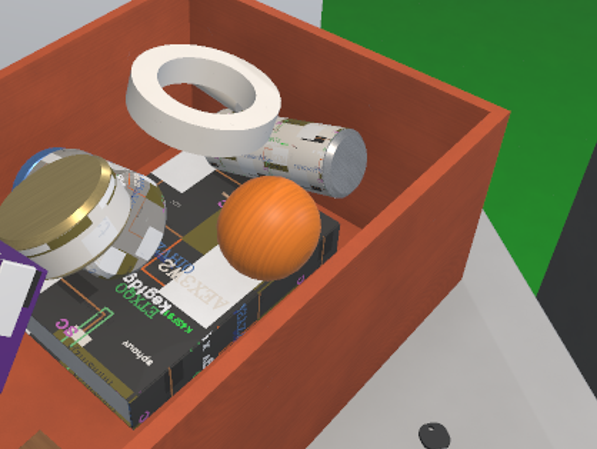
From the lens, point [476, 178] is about 0.584 meters away.
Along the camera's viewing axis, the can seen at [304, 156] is 0.618 meters out.
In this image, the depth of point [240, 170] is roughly 0.672 meters.
